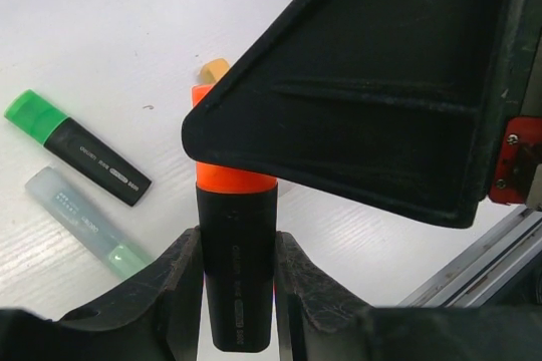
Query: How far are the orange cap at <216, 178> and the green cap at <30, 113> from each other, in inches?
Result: 8.0 inches
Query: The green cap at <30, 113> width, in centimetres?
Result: 3.2 centimetres
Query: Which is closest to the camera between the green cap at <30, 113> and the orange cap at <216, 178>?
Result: the orange cap
